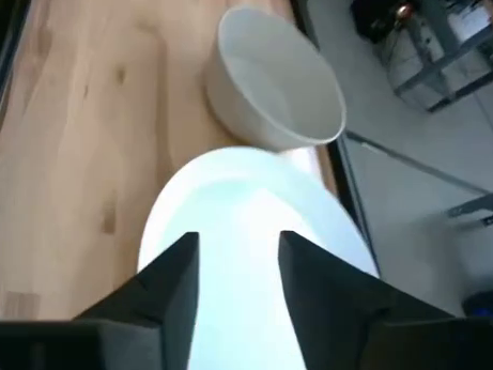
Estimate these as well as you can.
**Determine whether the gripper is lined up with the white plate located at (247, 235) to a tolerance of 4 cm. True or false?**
False.

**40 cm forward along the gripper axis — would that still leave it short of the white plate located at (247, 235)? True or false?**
False.

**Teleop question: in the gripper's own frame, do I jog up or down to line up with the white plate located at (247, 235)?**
Down.

